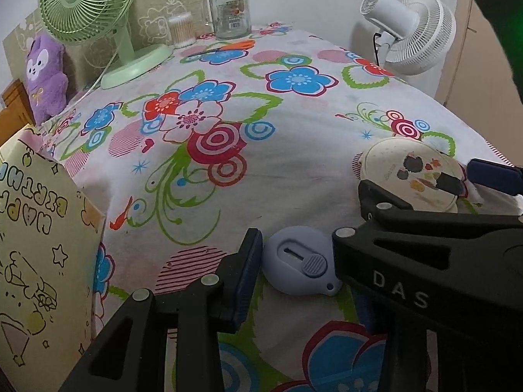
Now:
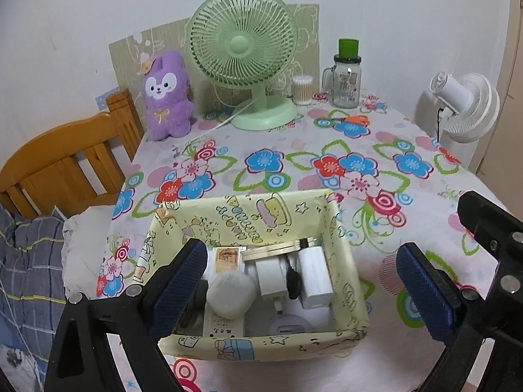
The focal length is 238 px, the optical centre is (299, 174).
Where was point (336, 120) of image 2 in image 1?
[210, 52]
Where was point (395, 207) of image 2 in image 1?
[234, 146]
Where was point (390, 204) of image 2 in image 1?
[226, 143]
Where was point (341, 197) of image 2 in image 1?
[150, 143]
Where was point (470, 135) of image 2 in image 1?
[421, 63]
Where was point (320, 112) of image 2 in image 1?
[196, 48]
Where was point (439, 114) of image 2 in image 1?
[376, 40]
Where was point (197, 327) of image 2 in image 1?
out of view
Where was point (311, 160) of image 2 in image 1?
[146, 102]
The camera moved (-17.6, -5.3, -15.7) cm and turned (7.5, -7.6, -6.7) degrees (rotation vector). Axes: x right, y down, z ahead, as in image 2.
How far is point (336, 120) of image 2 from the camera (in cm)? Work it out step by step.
In image 1: (210, 52)
Lens distortion: too large to triangulate
Depth ≈ 56.5 cm
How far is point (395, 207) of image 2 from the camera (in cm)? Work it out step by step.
In image 1: (234, 146)
Lens distortion: too large to triangulate
Depth ≈ 34.7 cm
